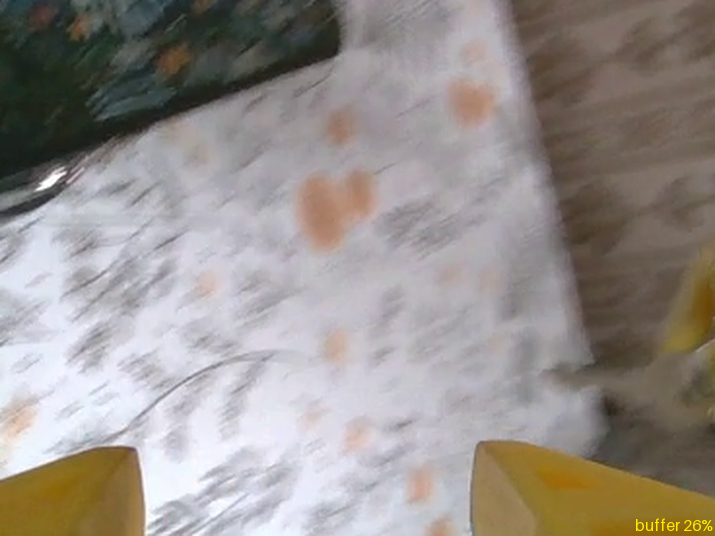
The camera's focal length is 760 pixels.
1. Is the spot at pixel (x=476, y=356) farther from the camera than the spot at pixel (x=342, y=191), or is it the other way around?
spot at pixel (x=476, y=356)
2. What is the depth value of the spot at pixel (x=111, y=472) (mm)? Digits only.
82
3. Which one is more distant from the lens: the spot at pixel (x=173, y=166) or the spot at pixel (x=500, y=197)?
spot at pixel (x=500, y=197)
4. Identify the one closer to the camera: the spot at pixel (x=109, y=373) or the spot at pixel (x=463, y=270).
spot at pixel (x=109, y=373)
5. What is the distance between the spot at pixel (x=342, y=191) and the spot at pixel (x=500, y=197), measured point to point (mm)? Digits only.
218
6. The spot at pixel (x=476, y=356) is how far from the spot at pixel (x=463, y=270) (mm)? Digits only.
57
